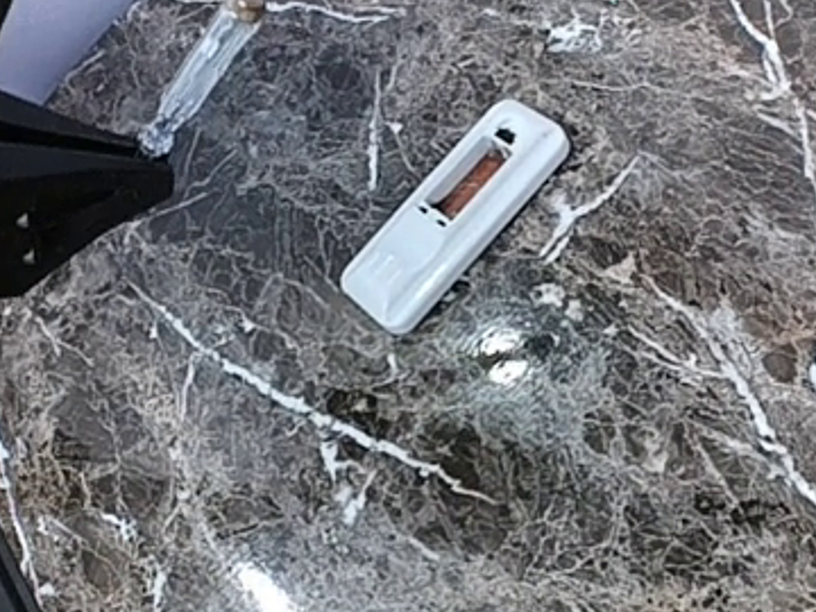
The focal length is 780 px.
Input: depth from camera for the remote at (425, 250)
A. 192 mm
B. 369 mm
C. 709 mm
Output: B.
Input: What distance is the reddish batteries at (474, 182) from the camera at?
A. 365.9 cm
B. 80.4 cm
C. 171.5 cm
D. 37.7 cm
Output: D.
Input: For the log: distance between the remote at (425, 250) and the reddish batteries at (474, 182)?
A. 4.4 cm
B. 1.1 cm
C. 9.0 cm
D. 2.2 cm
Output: A.
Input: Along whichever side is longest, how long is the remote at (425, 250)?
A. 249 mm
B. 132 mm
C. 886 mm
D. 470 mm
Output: B.
